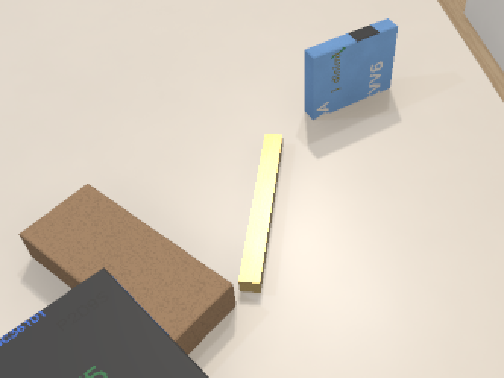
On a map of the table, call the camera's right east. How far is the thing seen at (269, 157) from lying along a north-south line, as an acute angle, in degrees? 12
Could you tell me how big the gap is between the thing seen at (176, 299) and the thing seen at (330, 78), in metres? 0.15
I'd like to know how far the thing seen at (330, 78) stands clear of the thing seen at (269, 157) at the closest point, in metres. 0.03
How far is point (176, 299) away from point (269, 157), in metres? 0.13
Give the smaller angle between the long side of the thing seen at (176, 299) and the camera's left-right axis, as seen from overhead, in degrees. 41
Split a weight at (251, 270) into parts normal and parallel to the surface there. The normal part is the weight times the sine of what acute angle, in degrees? 90
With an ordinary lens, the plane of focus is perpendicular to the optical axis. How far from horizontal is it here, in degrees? 42
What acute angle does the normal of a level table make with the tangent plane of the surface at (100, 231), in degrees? 90
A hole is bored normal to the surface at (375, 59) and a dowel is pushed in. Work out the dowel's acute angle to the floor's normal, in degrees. 90
